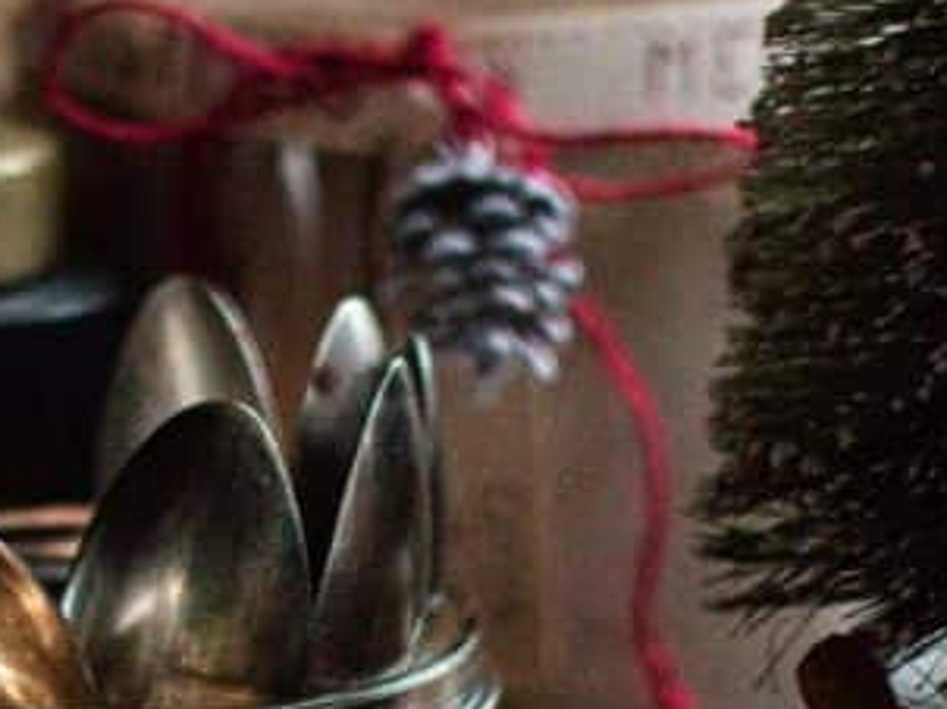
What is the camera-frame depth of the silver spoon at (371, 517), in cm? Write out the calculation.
Edges: (399, 349), (367, 685)
Physical size parallel to the image plane ≈ 5.1 cm
Apparent size = √((399 − 367)² + (685 − 349)²) = 338 px
Focal length ≈ 3570 px
Distance = focal length × physical size / apparent size = 3570 × 5.1 / 338 = 53.9 cm
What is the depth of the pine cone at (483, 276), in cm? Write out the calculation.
Edges: (483, 142), (483, 380)
Physical size parallel to the image plane ≈ 4.2 cm
Apparent size = 380 − 142 = 238 px
Distance = focal length × physical size / apparent size = 3570 × 4.2 / 238 = 63.0 cm
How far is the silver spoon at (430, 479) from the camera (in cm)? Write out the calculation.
Edges: (415, 332), (440, 589)
Physical size parallel to the image plane ≈ 4.0 cm
Apparent size = √((440 − 415)² + (589 − 332)²) = 258 px
Distance = focal length × physical size / apparent size = 3570 × 4.0 / 258 = 55.3 cm
